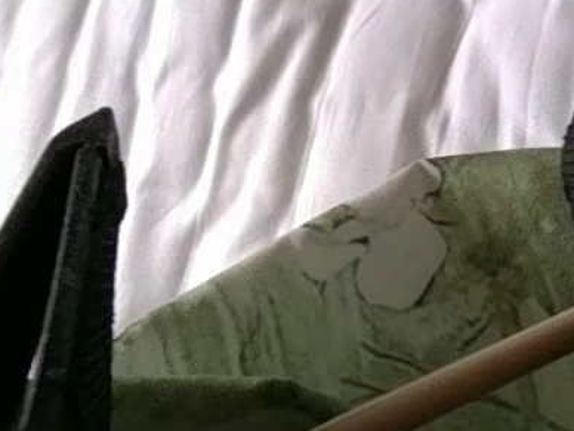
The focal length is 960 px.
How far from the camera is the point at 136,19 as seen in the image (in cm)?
54.0

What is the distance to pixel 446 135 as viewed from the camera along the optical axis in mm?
413

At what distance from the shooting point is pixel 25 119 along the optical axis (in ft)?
1.972

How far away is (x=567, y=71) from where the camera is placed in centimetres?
37.7

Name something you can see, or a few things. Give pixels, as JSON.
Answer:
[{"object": "hanger", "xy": [388, 411]}, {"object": "shirt", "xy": [474, 276]}]

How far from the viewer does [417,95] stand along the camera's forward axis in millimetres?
423

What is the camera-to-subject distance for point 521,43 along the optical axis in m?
0.391

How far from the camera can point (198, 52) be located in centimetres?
50.7

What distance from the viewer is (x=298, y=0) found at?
46.6cm
